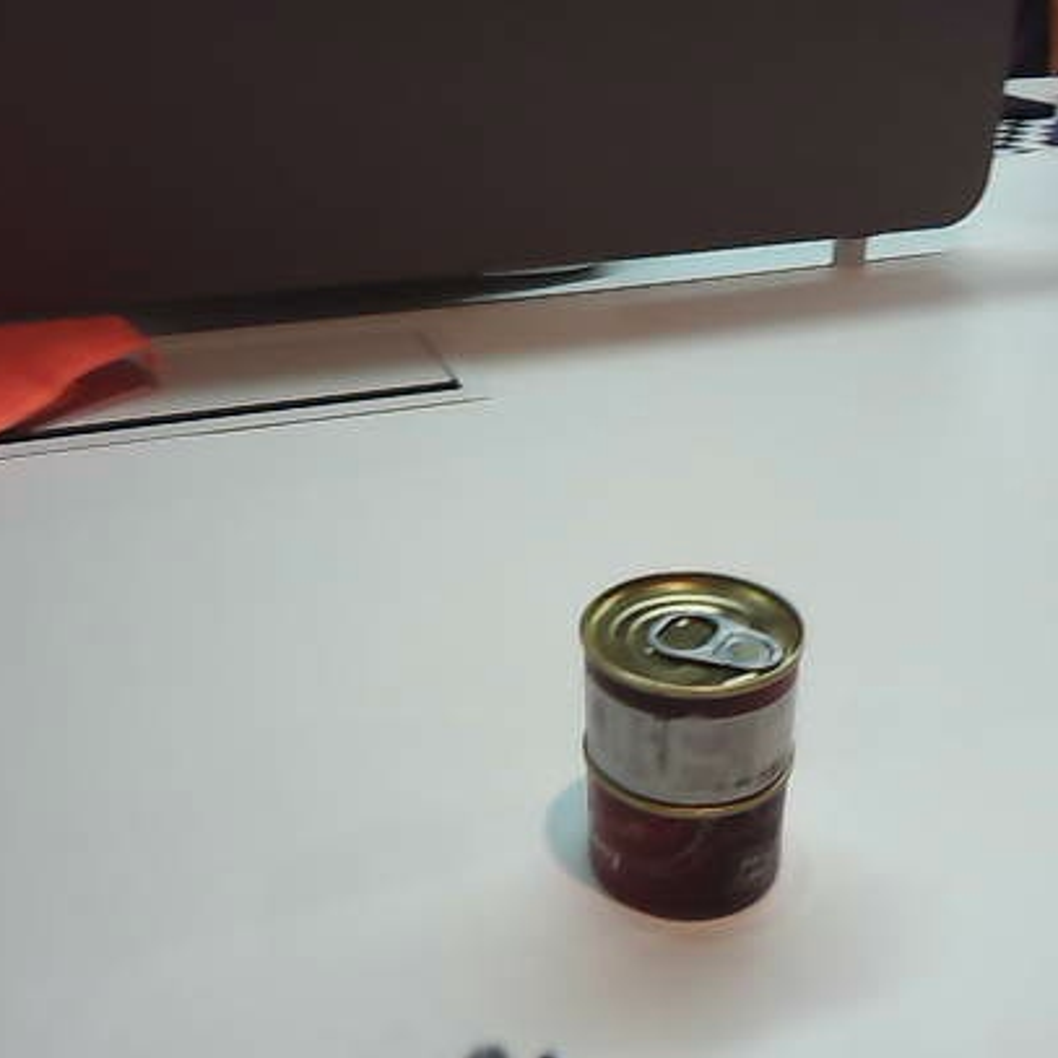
Operator: how big is the carried can at (x=692, y=651) lengthwise
Roughly is fine.
Robot: 9 cm
Operator: narrower than 3 cm, the carried can at (x=692, y=651)? Yes or no?
Robot: No
Operator: what is distance of the carried can at (x=692, y=651) to the camera
Roughly is fine.
Robot: 27 cm
